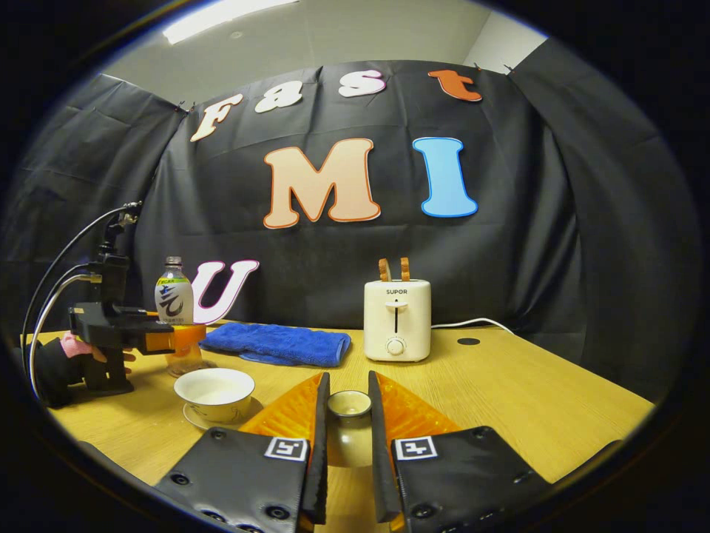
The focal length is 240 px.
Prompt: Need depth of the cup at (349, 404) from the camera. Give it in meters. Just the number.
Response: 0.109

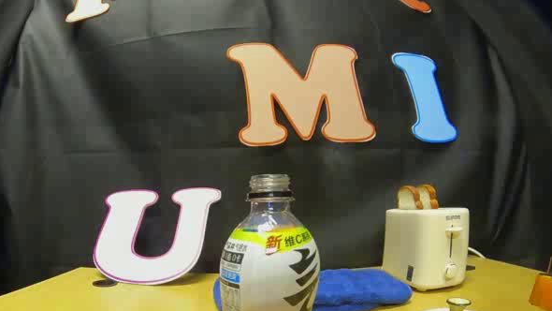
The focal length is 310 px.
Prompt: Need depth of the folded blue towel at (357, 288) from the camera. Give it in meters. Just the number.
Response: 0.401

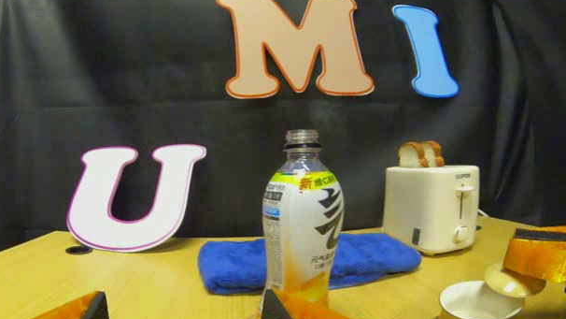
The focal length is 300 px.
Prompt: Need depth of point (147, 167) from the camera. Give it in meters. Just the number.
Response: 0.596

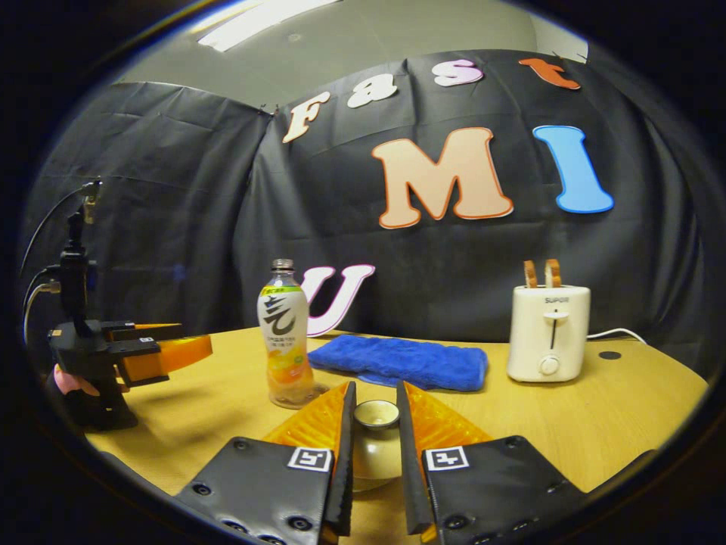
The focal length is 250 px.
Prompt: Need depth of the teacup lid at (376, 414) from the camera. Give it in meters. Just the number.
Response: 0.107

